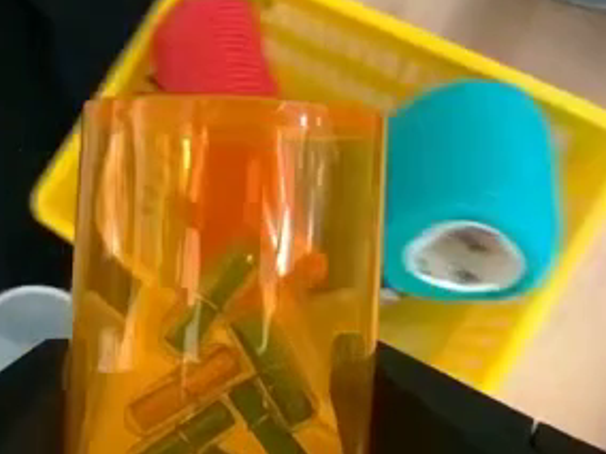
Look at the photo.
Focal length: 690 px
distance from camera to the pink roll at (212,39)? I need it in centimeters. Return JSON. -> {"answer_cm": 22.1}
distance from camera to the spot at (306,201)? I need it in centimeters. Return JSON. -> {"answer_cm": 8.4}
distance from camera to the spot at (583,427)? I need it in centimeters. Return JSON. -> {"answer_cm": 24.9}
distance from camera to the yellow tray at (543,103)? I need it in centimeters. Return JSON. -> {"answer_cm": 22.1}
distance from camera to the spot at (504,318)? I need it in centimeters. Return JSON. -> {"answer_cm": 21.7}
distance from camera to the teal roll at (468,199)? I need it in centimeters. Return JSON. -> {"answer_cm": 18.9}
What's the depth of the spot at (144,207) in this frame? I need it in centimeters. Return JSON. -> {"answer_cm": 8.1}
